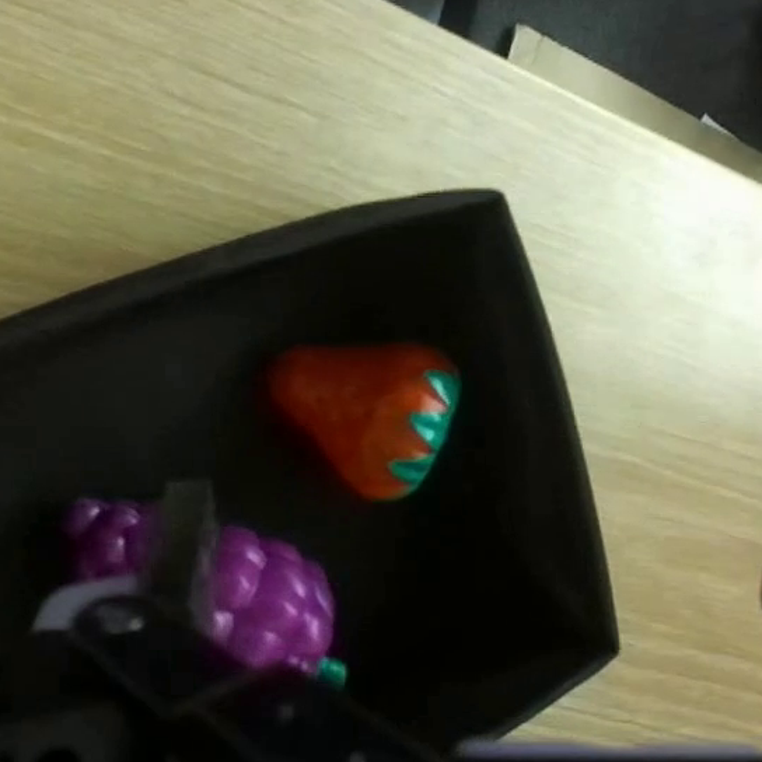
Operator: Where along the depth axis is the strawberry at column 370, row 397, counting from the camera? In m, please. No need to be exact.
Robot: 0.27
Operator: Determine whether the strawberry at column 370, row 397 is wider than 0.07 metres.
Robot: Nope
